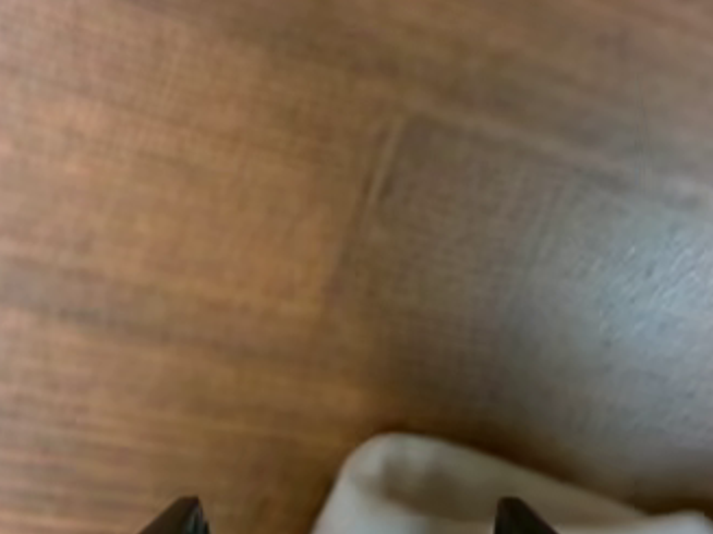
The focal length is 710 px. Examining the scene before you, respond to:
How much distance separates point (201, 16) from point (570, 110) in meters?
0.067

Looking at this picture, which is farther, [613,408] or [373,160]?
[613,408]

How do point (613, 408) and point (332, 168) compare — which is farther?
point (613, 408)

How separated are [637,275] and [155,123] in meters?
0.097

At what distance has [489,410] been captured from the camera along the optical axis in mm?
142

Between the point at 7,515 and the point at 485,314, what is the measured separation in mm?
94

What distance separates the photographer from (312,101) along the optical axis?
0.119 meters

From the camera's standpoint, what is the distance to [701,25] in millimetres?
133

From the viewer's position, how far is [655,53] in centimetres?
13.3

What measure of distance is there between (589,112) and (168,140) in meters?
0.076

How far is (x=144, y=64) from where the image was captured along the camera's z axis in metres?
0.111

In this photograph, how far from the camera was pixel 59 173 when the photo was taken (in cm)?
11.2

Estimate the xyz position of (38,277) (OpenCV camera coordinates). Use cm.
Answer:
(-5.1, 0.2, 11.4)

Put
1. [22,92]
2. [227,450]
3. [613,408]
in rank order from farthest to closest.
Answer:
[613,408] > [227,450] > [22,92]

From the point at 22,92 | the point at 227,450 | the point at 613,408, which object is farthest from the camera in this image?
the point at 613,408

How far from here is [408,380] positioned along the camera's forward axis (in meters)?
0.136

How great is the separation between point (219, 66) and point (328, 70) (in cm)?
1.8

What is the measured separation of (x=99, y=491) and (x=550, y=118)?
106mm

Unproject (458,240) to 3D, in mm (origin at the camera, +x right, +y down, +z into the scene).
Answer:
(19, -5, 132)

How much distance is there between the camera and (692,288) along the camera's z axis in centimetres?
14.8

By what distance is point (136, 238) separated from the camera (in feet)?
0.383

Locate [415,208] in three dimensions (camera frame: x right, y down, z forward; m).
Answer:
(0.011, -0.011, 0.128)

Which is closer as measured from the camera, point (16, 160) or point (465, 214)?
point (16, 160)
